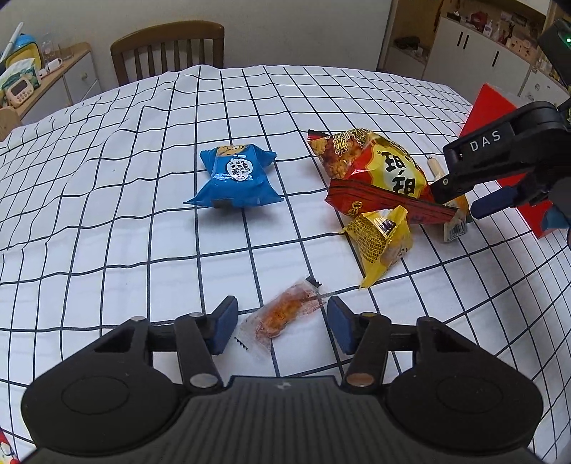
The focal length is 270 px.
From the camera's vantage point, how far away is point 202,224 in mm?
201

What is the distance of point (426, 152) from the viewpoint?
28.9cm

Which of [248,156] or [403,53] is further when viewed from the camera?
[403,53]

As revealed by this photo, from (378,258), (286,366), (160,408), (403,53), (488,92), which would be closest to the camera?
(160,408)

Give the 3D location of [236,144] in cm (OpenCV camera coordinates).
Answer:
(-4.8, -9.8, 26.4)

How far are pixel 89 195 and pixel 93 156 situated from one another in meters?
0.07

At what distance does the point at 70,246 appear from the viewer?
0.18 meters

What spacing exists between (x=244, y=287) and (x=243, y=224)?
0.05m

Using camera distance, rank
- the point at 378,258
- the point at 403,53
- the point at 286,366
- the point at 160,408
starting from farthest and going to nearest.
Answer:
the point at 403,53 > the point at 378,258 > the point at 286,366 > the point at 160,408

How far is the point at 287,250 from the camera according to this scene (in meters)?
0.19

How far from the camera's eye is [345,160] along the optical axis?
0.648ft

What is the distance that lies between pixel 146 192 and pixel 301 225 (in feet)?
0.46

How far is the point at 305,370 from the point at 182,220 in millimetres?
142

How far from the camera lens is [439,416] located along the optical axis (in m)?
0.04

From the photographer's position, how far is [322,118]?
1.008ft

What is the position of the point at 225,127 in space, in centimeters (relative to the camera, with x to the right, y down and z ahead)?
(-6.5, -12.5, 28.1)

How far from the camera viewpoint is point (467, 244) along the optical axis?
20.9 centimetres

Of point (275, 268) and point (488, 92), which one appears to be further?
point (488, 92)

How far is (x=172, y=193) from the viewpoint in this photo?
219 mm

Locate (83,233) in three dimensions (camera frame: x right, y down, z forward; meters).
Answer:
(-0.173, -0.004, 0.185)

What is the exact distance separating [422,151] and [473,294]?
191mm

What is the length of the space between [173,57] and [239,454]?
112.2 centimetres
